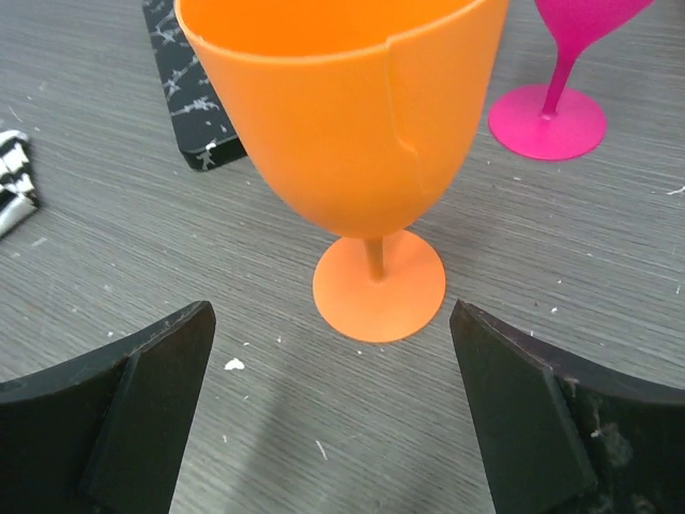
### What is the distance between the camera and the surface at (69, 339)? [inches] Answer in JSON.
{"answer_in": 9.7}

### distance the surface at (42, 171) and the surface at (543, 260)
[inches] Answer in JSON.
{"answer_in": 14.7}

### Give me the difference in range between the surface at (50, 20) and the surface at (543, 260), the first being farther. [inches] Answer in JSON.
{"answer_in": 9.5}

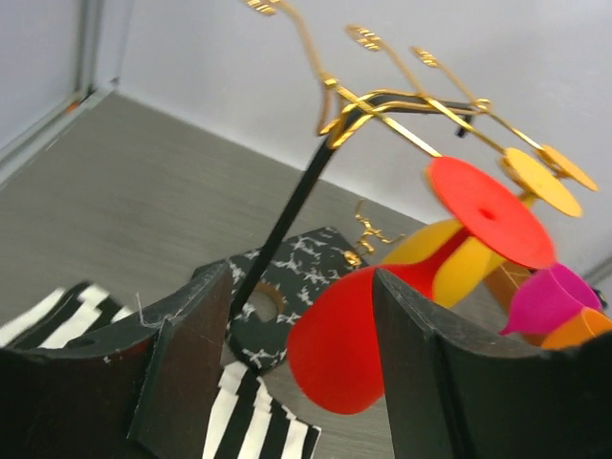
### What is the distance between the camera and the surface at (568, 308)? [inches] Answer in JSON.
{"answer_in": 18.6}

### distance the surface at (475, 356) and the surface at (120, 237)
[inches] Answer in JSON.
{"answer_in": 17.3}

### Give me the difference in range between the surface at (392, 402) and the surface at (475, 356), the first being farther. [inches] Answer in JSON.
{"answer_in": 2.1}

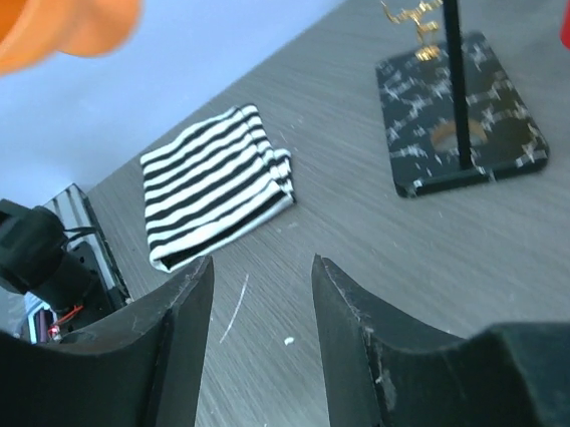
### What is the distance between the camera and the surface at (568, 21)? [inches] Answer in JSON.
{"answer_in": 11.0}

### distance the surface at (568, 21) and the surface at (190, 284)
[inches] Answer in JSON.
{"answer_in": 12.5}

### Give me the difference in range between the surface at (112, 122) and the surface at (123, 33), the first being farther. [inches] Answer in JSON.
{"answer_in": 19.3}

